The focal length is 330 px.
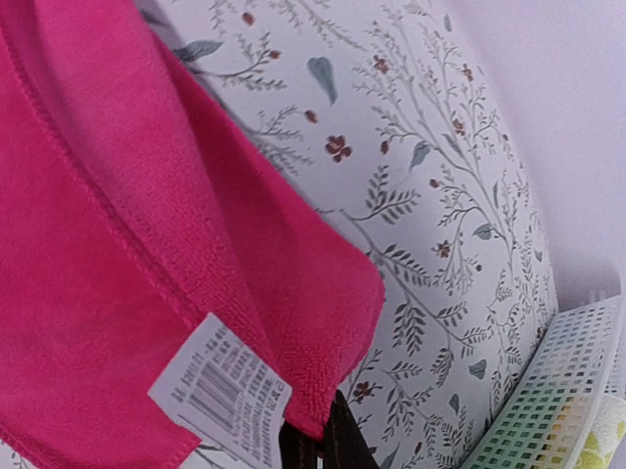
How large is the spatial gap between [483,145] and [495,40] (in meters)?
0.130

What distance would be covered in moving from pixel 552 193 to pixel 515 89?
130mm

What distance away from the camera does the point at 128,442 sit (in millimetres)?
109

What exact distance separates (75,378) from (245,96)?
153 millimetres

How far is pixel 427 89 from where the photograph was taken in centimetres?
23.4

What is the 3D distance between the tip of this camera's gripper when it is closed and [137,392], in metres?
0.077

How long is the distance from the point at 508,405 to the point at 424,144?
0.259m

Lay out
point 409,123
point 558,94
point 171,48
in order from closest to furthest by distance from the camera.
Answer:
point 171,48 → point 409,123 → point 558,94

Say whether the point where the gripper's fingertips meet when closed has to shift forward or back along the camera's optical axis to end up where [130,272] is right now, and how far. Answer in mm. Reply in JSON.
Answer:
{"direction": "forward", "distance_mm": 21}

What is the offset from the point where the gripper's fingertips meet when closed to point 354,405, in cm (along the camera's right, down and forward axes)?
(2.2, 4.9, 8.3)

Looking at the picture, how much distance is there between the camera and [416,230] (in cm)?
21.1

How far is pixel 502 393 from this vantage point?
26.9 centimetres

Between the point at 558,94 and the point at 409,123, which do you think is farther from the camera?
the point at 558,94

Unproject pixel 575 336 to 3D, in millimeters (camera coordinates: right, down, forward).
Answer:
(276, 110, 266)

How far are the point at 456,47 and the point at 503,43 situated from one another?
0.065 meters

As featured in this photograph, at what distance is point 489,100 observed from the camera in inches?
11.45

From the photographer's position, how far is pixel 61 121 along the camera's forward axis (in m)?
0.102

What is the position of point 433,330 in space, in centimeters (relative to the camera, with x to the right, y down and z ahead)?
(8.3, 6.8, 21.5)

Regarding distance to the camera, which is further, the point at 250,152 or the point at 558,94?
the point at 558,94

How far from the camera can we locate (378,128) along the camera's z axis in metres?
0.201

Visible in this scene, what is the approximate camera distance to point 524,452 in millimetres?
186

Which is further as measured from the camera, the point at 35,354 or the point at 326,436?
the point at 35,354

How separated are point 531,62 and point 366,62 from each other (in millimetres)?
208

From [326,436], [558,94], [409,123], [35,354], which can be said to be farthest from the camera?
[558,94]

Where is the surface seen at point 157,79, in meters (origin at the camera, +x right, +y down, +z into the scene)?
(-0.066, -0.065, 0.120)

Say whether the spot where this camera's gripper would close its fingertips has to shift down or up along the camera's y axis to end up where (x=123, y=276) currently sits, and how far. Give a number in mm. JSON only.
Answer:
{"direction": "up", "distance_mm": 35}

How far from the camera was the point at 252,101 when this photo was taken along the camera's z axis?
0.158m
